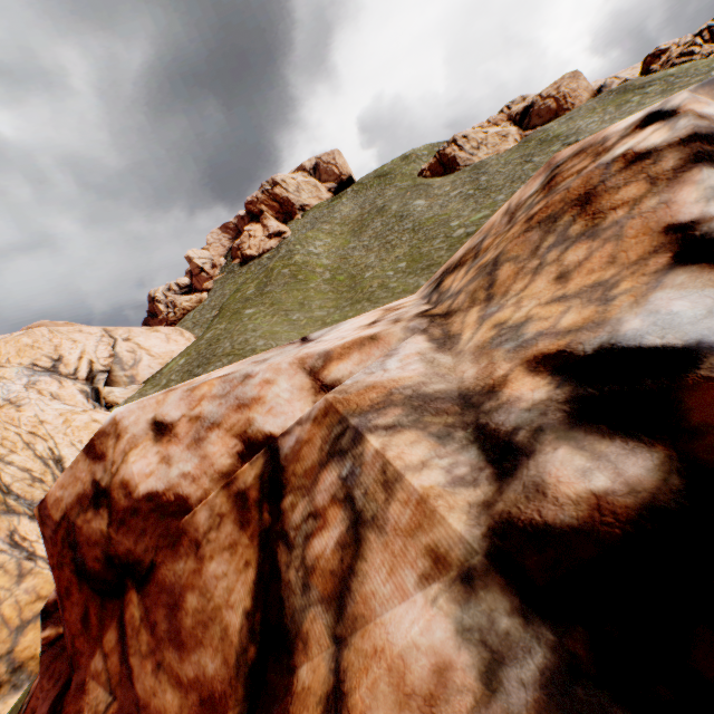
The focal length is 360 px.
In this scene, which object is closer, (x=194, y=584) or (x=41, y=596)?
(x=194, y=584)

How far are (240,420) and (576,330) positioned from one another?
140 inches

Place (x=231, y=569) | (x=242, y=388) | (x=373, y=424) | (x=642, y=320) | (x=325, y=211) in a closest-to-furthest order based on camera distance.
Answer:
1. (x=642, y=320)
2. (x=373, y=424)
3. (x=231, y=569)
4. (x=242, y=388)
5. (x=325, y=211)

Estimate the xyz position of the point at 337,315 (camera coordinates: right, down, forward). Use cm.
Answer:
(-153, -329, 2805)

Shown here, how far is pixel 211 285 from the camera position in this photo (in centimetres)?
7350

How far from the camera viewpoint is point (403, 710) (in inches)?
72.3

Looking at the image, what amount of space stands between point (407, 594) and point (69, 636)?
568cm

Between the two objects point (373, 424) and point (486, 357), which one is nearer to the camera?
point (373, 424)

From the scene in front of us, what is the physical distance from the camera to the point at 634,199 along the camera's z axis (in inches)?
113

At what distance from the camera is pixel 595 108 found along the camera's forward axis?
131 ft

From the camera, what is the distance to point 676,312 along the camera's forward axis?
2.02 metres

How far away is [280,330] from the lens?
25.8 meters

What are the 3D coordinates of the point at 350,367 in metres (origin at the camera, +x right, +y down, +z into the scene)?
(-0.07, 0.12, 4.18)

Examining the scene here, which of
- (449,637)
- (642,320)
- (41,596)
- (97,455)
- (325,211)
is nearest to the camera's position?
(449,637)

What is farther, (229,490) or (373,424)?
(229,490)

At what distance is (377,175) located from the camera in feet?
253

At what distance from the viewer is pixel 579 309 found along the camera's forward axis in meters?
2.59

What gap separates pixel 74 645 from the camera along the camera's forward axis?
4680 mm

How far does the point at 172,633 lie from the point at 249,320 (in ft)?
90.1

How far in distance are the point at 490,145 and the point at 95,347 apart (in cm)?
5711

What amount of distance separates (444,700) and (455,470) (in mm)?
1129

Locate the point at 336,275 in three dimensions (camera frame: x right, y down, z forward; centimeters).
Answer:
(-214, -849, 3697)

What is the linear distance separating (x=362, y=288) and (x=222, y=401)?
28391 millimetres
